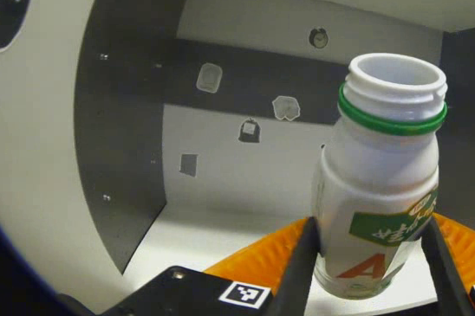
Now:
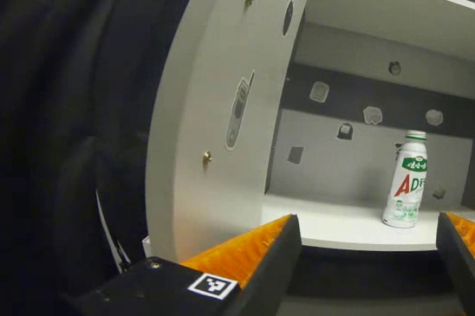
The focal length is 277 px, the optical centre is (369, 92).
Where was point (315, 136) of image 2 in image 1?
[211, 139]
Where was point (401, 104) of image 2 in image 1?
[327, 90]
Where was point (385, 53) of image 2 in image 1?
[304, 17]
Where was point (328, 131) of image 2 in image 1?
[227, 131]
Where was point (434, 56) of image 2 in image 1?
[378, 21]
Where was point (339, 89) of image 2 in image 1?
[238, 73]
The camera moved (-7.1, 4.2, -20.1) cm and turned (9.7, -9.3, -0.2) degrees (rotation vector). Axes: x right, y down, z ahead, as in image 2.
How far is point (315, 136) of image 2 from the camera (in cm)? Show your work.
Same point in image 1: (211, 139)
Lens distortion: too large to triangulate
Depth by eye ≈ 60.7 cm
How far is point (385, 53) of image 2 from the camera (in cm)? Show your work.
Same point in image 1: (304, 17)
Lens distortion: too large to triangulate
Depth by eye ≈ 65.7 cm
